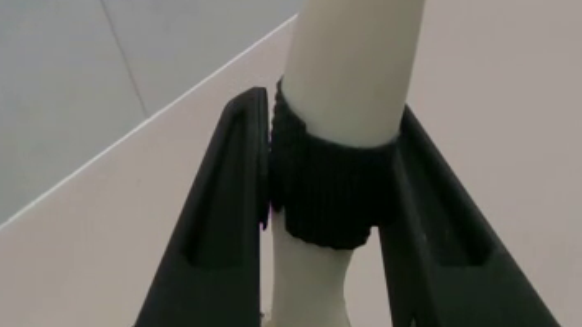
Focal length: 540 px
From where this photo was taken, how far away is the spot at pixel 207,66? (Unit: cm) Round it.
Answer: About 71 cm.
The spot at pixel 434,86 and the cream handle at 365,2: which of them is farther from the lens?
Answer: The spot at pixel 434,86 sits farther back.
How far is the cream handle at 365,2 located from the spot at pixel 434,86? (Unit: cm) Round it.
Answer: Roughly 57 cm in a straight line.
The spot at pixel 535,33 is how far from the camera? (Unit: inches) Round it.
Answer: 27 in or so.
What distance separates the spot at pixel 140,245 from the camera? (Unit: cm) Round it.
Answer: 51 cm or so.
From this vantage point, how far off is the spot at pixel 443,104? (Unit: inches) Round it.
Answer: Estimated at 23 in.
